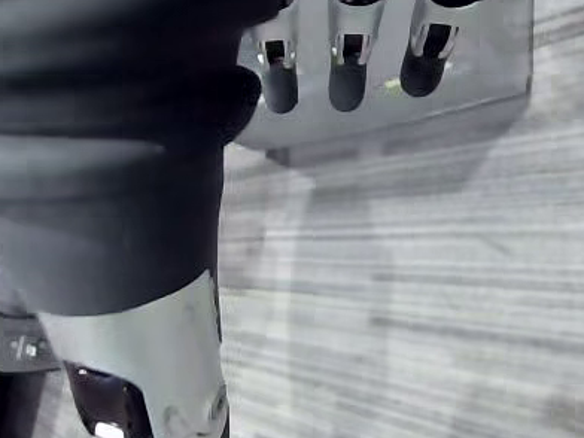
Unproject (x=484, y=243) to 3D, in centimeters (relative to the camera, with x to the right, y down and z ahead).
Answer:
(27.5, 3.5, 63.5)

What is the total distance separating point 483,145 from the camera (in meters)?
0.66

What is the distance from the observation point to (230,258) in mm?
1009

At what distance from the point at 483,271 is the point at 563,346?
0.436 ft

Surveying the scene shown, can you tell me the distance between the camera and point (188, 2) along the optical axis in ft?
0.15

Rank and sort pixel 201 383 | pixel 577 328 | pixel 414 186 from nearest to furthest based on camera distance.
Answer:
pixel 201 383
pixel 577 328
pixel 414 186

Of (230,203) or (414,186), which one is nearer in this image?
(414,186)

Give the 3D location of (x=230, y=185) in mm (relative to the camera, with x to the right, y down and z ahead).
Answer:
(-147, -80, 1069)

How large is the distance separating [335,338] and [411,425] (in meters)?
0.18

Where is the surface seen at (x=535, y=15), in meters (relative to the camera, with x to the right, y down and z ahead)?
(0.358, -0.300, 0.648)

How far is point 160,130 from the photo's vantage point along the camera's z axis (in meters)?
0.05

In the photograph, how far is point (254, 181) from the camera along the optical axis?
1.01 m

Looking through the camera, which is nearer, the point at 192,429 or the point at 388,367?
the point at 192,429

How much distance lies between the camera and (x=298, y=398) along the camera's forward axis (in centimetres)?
80.4

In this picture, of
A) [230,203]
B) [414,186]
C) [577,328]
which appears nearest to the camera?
[577,328]

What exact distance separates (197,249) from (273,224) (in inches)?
34.42

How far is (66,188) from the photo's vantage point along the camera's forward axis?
5.0 centimetres

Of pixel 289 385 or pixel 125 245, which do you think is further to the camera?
pixel 289 385

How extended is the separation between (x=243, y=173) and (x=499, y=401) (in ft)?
2.26

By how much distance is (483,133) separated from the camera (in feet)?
2.19

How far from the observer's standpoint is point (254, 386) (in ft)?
2.90

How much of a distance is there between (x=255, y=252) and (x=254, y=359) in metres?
0.22
